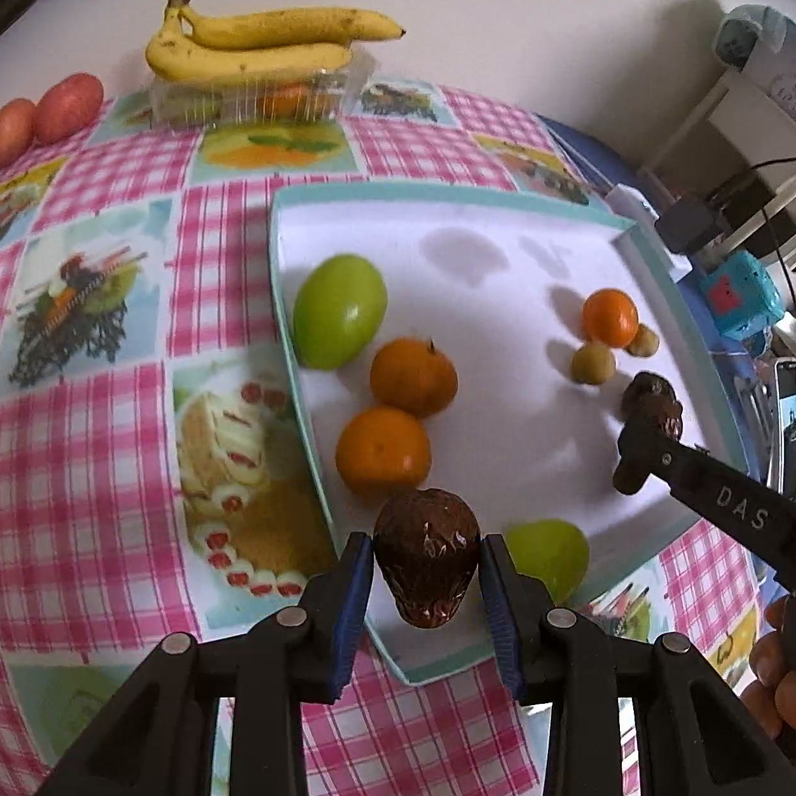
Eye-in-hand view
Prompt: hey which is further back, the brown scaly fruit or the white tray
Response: the white tray

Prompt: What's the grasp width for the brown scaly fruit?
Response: 30 millimeters

